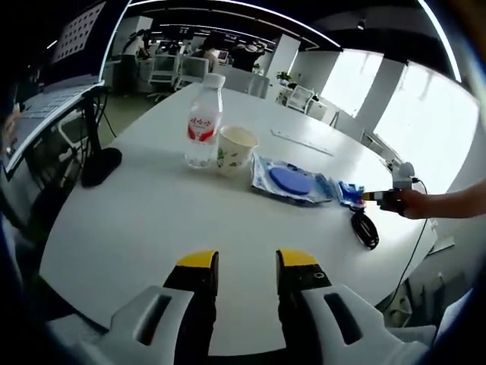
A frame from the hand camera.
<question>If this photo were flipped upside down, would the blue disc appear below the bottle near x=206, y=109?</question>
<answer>No.</answer>
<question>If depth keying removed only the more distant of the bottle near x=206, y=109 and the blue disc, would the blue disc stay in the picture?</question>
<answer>No.</answer>
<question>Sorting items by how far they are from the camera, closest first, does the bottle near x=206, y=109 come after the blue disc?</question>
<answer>No.</answer>
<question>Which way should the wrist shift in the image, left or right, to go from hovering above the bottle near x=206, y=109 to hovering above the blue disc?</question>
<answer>Right.</answer>
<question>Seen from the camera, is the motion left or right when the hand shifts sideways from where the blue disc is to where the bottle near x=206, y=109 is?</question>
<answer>Left.</answer>
